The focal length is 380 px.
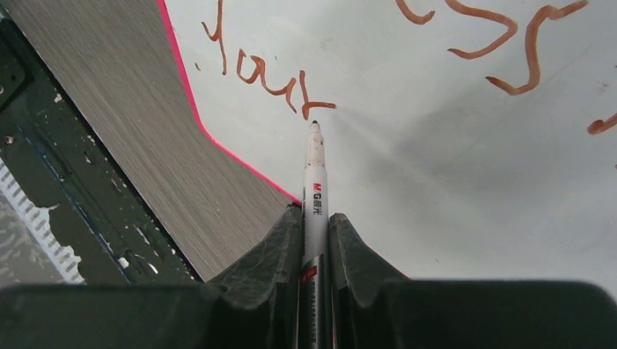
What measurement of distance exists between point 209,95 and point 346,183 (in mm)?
117

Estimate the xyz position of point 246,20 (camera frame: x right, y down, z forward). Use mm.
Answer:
(-30, -74, 185)

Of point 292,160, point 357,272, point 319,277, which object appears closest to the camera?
point 357,272

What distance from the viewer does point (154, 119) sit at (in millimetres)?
368

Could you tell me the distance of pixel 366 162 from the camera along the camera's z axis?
0.692 feet

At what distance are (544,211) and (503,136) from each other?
0.042 meters

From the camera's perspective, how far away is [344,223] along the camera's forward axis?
0.413ft

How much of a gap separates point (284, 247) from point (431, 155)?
0.098 m

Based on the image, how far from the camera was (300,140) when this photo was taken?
0.784ft

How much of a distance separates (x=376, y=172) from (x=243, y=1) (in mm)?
111

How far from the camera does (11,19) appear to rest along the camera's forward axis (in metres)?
0.405

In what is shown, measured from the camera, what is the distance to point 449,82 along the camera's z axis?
13.7 cm

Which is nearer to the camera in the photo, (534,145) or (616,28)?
(616,28)

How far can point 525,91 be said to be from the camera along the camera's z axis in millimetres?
122

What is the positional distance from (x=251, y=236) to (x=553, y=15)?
11.62 inches

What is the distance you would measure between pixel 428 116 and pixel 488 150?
0.027 meters

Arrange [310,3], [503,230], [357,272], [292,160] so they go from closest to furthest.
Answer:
[357,272] → [310,3] → [503,230] → [292,160]

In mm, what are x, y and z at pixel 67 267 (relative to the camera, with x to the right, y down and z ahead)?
(-254, 98, 408)

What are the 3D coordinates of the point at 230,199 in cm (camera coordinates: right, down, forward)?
(-7.2, 2.3, 35.4)

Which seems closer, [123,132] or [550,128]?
[550,128]

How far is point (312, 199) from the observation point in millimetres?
144

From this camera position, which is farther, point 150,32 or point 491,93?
point 150,32

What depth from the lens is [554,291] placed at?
3.3cm
